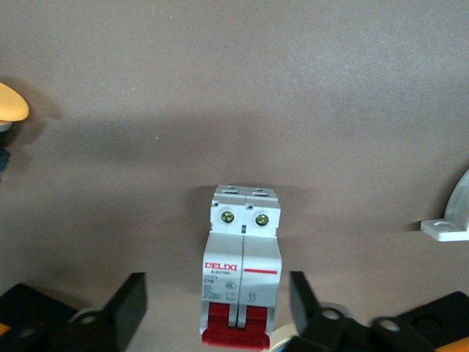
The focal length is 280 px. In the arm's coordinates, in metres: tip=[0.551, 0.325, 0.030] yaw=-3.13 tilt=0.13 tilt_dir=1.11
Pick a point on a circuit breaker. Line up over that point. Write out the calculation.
Circuit breaker: at (242, 272)
Going straight down, the gripper lands at: (217, 280)
Gap right in the picture ≈ 0.015 m
Gap up in the picture ≈ 0.025 m
Picture right, in the arm's axes = (cos(yaw), sin(yaw)) = (cos(-3.13), sin(-3.13)) = (-1.000, -0.012)
Picture up, in the arm's axes = (-sin(yaw), cos(yaw)) = (0.012, -1.000)
Move = gap right · picture right + gap up · picture up = 0.015 · (-1.000, -0.012) + 0.025 · (0.012, -1.000) = (-0.015, -0.025) m
Goal = tip + move = (0.551, 0.325) + (-0.015, -0.025) = (0.536, 0.300) m
Length of the move = √((-0.015)² + (-0.025)²) = 0.029 m
Already lined up (within 0.02 m)? 0.029 ≥ 0.02, so no
